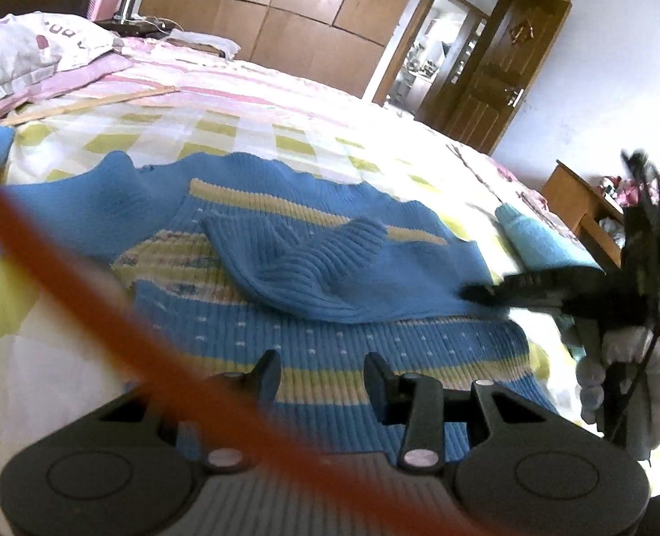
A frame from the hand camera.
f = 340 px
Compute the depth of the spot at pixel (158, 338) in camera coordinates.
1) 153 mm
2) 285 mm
1)
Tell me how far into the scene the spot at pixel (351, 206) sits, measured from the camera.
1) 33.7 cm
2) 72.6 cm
1)
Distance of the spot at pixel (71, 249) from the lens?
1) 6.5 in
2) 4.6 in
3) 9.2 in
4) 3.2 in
1)
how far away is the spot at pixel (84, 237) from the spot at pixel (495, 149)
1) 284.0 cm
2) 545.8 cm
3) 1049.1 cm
1)
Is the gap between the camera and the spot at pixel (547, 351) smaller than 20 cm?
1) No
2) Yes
1)
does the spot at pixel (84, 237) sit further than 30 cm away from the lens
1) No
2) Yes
1)
